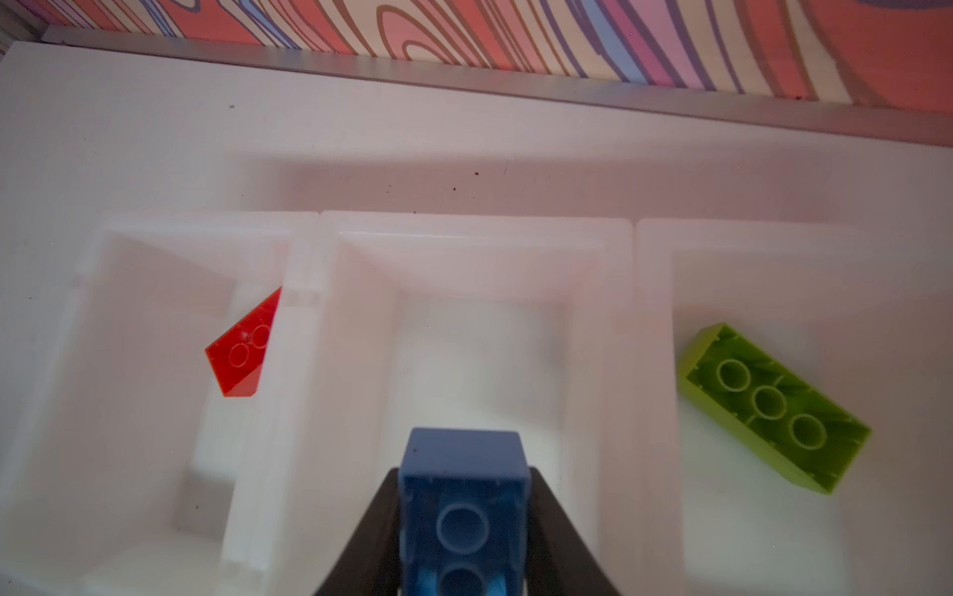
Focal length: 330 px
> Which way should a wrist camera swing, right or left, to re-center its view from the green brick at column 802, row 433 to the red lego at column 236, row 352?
left
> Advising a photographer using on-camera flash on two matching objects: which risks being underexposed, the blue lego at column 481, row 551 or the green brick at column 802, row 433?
the green brick
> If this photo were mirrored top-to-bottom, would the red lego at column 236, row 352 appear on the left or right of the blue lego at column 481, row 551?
left
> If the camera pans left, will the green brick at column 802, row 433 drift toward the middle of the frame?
no
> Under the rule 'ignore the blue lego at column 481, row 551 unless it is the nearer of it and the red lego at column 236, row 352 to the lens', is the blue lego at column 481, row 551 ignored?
no
